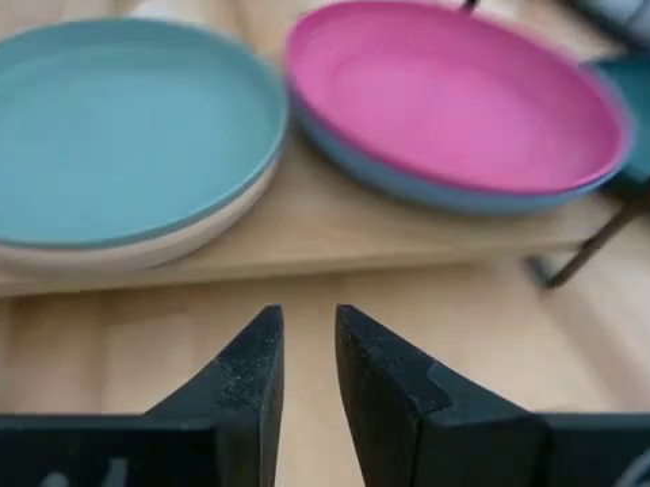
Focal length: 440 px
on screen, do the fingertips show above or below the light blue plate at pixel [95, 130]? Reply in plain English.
In the frame, the fingertips are below the light blue plate at pixel [95, 130].

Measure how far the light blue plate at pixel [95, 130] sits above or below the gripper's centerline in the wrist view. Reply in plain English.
Shift 2.9 centimeters up to line up.

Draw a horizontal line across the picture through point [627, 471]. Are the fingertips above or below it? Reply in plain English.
The fingertips appear above point [627, 471] in the picture.

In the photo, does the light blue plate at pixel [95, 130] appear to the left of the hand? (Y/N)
Y

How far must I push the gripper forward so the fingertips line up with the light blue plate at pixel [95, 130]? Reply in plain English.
I'd say 17.3 centimeters.

